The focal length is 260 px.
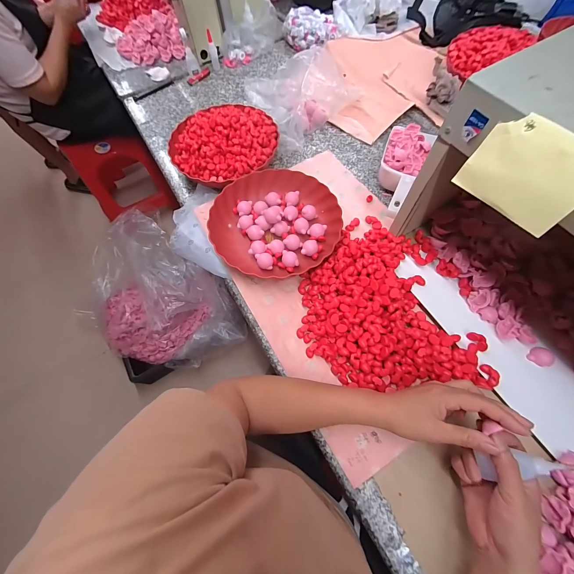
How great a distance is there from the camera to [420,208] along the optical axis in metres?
0.426

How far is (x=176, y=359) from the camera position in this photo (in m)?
1.007

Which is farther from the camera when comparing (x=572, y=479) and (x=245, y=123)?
(x=245, y=123)

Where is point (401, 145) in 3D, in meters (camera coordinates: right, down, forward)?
(0.238, -0.294, 0.540)

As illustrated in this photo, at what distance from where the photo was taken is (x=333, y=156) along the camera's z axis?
1.996ft

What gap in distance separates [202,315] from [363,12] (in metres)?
1.167

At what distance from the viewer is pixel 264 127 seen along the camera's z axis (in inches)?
22.37

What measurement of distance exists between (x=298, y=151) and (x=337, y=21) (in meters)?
0.514

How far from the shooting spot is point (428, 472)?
1.145 feet

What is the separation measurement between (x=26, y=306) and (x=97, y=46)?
140.2 centimetres

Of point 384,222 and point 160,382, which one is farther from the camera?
point 160,382

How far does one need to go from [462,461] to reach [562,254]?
36.2 cm

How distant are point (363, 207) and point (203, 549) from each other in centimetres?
54.0

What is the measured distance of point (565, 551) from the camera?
0.296 meters

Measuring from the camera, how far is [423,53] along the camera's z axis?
75.3cm

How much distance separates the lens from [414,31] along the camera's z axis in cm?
78.5

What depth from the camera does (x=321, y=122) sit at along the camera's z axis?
0.638 meters

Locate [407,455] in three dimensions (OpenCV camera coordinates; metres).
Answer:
(0.167, 0.234, 0.359)

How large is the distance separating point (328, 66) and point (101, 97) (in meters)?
0.845

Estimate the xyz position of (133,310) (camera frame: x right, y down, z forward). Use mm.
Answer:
(-608, 93, 1028)

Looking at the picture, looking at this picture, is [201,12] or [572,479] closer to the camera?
[572,479]

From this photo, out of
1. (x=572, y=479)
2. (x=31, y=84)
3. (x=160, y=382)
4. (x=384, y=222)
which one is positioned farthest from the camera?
(x=160, y=382)

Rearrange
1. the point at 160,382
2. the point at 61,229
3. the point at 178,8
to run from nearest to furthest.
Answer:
the point at 178,8, the point at 160,382, the point at 61,229
